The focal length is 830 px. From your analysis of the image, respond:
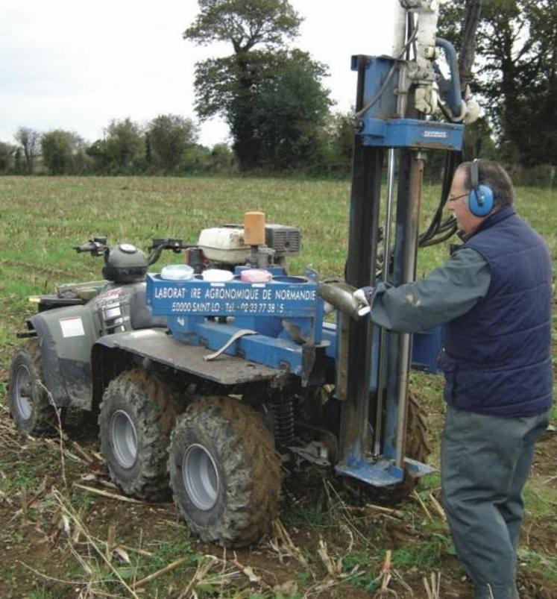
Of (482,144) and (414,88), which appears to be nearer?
(414,88)

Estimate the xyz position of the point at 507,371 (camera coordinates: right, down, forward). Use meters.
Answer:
(0.91, 0.28, 3.29)

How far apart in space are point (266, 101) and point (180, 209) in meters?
28.2

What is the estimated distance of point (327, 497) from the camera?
441 cm

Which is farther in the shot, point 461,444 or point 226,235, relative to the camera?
point 226,235

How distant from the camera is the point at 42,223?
683 inches

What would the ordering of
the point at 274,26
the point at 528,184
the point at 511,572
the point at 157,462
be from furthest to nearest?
the point at 274,26, the point at 528,184, the point at 157,462, the point at 511,572

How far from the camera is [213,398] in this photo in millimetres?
4027

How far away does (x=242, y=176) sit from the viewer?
148 ft

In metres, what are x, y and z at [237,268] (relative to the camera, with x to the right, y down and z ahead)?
(-0.23, -0.17, 4.55)

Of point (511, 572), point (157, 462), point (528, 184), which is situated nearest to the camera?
point (511, 572)

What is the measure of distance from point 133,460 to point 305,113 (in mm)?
44753

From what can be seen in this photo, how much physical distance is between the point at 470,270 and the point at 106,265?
3.05 meters

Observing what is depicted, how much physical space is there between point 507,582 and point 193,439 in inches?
61.2

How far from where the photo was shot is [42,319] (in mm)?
5328

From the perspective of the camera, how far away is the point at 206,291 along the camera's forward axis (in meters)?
3.94

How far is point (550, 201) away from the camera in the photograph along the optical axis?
25.5 meters

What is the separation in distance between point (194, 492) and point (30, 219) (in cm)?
1520

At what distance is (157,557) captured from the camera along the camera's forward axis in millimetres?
3807

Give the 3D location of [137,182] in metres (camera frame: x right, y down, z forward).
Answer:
(-6.11, -5.07, 35.84)

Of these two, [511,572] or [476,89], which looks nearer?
[511,572]

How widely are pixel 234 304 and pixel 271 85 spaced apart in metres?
47.6

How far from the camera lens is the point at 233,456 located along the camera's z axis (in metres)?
3.79
